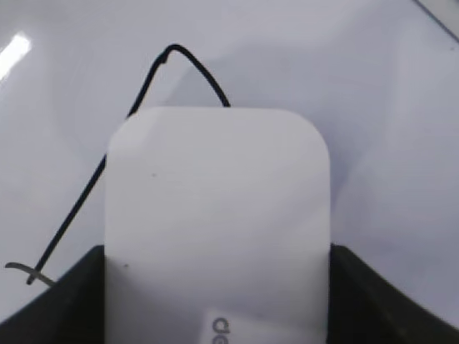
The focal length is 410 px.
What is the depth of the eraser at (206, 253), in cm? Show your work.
True span ≈ 5.9 cm
Edges: (104, 252), (328, 255)
Span in the image = √((328 − 104)² + (255 − 252)²) = 224 px
Distance = focal length × true span ÷ span in the image = 410 × 5.9 ÷ 224 = 10.8 cm
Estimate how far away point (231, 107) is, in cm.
13.2
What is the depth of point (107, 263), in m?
0.10
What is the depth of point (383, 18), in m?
0.13
